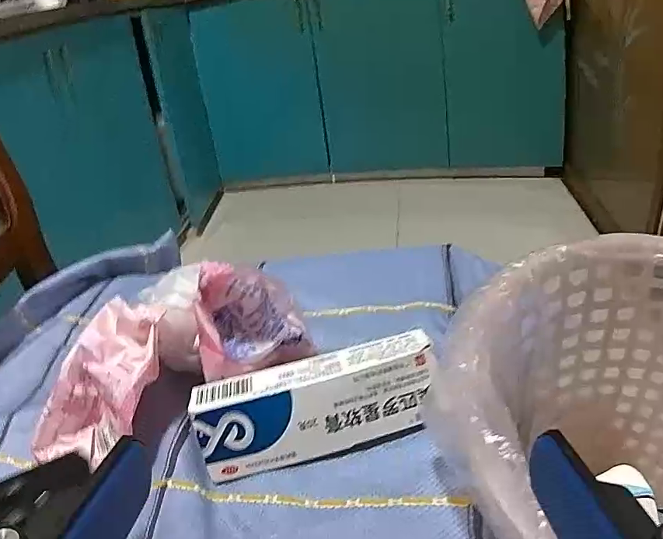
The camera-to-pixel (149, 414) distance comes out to 27.2 centimetres.
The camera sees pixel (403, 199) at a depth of 153.0 centimetres.
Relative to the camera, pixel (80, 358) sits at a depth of 25.5 centimetres.
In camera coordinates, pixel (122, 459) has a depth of 9.3 centimetres.
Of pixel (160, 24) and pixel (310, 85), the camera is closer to pixel (160, 24).
